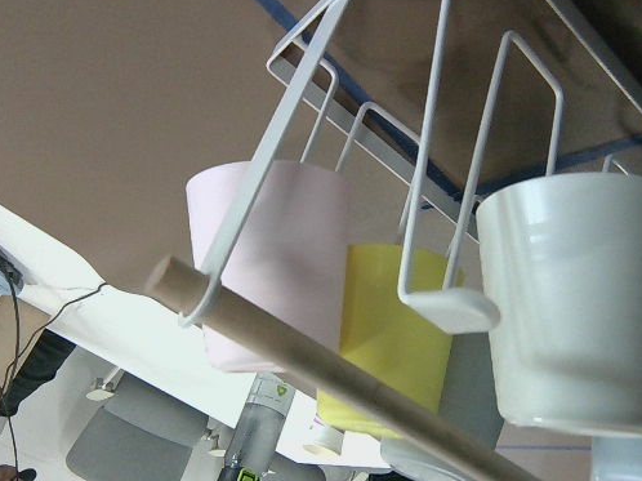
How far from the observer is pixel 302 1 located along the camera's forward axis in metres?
0.293

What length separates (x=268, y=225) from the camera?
24.0 cm

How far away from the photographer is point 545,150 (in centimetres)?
32.4

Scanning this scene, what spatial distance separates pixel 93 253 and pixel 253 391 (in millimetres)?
443

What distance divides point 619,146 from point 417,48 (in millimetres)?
117

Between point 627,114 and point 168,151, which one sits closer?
point 627,114

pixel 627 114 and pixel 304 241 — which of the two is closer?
pixel 304 241

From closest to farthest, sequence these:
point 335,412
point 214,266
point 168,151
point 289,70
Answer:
point 214,266 < point 335,412 < point 289,70 < point 168,151

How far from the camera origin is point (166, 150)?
42.6 cm

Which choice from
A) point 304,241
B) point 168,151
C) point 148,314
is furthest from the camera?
point 148,314

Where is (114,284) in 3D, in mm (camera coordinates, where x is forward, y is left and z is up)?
(656, 223, -48)

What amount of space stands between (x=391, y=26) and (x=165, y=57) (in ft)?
0.450

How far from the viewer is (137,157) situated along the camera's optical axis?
0.444 meters

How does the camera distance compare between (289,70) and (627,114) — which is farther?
(289,70)

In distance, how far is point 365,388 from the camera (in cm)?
20.3

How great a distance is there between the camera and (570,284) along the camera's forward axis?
0.655ft

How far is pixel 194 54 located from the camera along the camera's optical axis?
34.2cm

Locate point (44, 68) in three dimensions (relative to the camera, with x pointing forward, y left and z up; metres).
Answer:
(0.392, 0.176, 0.109)

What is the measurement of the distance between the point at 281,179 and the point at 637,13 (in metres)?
0.163

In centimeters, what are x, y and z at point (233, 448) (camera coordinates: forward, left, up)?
(93.2, 13.5, -32.4)

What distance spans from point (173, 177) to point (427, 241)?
7.58 inches

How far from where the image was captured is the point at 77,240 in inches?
23.27

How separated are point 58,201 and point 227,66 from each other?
271mm
